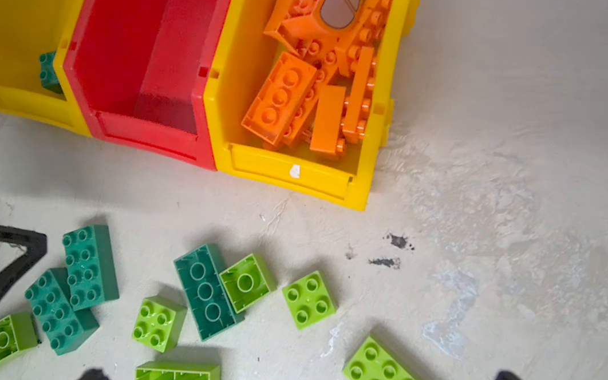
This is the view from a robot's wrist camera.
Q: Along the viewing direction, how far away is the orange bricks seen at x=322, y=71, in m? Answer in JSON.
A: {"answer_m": 0.303}
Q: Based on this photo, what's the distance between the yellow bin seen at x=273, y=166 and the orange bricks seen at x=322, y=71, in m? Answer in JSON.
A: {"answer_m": 0.081}
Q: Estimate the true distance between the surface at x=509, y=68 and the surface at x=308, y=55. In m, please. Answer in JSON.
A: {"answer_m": 0.156}
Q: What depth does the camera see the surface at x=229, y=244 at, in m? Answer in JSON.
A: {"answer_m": 0.328}
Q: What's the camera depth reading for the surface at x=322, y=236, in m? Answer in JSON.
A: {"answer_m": 0.313}
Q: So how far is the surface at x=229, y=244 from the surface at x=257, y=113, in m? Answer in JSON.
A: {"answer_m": 0.106}
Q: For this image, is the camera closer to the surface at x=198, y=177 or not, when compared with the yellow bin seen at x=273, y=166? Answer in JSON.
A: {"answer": false}
